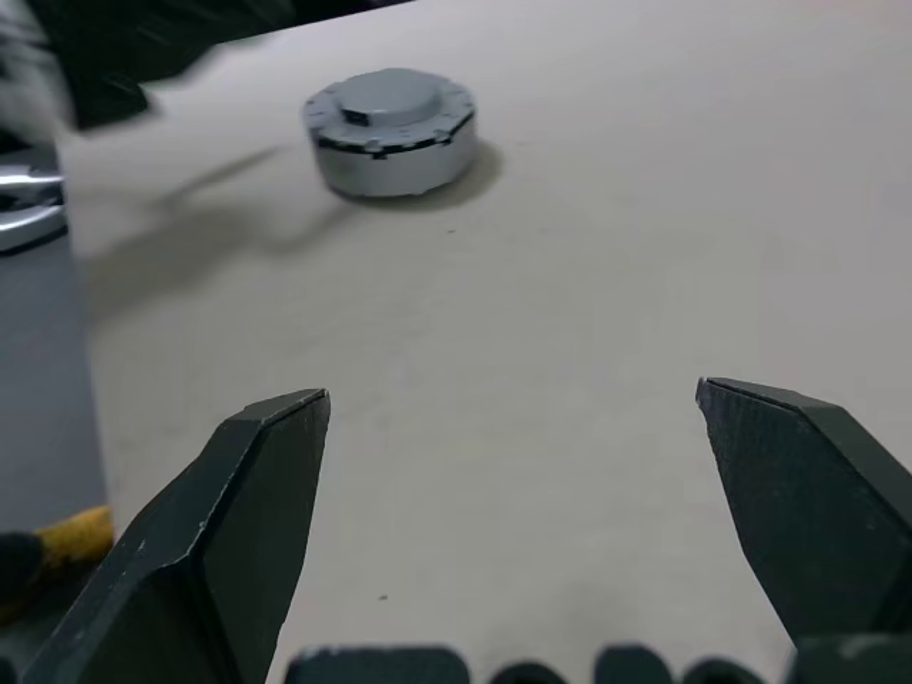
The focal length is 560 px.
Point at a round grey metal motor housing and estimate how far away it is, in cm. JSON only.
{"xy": [391, 128], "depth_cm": 26.7}
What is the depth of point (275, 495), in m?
0.08
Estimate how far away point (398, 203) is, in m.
0.30
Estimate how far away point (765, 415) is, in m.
0.08
